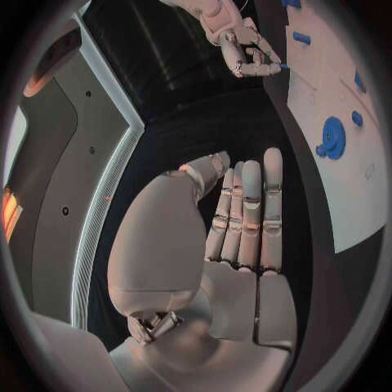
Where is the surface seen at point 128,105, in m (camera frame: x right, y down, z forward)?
(-0.951, -1.006, 1.172)

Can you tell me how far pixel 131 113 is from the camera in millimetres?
1237

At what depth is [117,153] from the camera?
110.8 centimetres

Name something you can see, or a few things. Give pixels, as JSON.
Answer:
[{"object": "gear", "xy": [330, 136]}]

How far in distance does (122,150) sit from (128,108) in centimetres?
53.8

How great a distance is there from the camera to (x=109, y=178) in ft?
3.155

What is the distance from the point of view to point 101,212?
819mm

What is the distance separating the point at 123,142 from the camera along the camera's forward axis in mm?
1195

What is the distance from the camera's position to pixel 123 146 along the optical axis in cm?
116.8

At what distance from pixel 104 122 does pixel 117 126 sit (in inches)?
7.69

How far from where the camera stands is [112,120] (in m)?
1.115

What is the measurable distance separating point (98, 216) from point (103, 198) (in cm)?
15.4

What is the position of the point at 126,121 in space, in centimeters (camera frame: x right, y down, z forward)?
(-103.6, -87.7, 128.5)

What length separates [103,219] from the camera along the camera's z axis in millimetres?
806
